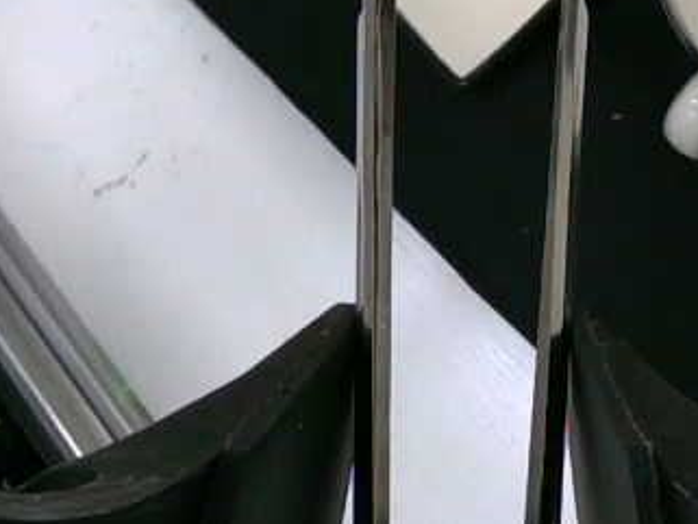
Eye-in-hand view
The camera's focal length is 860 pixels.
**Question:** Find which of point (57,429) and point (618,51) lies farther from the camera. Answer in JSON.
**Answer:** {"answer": "point (57,429)"}

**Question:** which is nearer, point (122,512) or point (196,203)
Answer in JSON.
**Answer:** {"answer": "point (122,512)"}

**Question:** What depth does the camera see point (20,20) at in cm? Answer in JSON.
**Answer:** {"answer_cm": 46.1}

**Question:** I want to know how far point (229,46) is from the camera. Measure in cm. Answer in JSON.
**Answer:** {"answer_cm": 38.1}

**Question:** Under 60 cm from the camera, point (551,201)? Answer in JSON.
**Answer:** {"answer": true}

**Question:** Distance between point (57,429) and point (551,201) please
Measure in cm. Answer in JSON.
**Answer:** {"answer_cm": 28.4}

